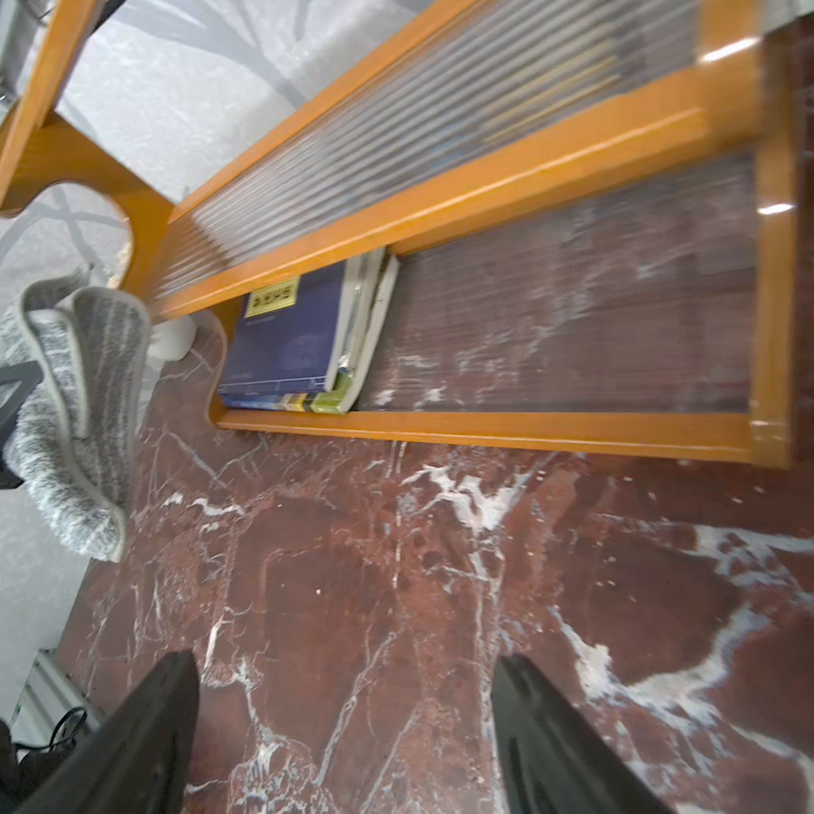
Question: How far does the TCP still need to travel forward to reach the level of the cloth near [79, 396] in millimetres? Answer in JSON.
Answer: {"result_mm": 229}

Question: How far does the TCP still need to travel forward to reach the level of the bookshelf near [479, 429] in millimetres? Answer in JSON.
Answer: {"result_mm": 189}

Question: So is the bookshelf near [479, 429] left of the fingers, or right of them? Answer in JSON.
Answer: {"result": "right"}

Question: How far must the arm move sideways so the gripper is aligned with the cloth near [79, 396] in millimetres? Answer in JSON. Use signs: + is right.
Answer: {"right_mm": -187}

